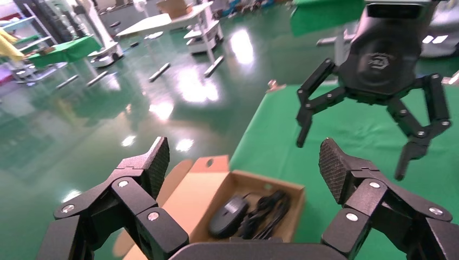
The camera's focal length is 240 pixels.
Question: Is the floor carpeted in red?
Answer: No, the floor is a shiny green.

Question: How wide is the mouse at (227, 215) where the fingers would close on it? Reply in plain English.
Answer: I'd say 2.2 in.

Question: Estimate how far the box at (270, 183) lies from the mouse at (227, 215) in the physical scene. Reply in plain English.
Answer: They're about 4.5 in apart.

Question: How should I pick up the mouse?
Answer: Grip its sides gently, minding the cable.

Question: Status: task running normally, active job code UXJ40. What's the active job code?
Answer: The active job code is UXJ40.

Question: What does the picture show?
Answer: A robot gripper is over an open cardboard box holding a black mouse and cable, with another black gripper above a green surface nearby.

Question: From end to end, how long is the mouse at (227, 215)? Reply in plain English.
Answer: I'd say 4.0 in.

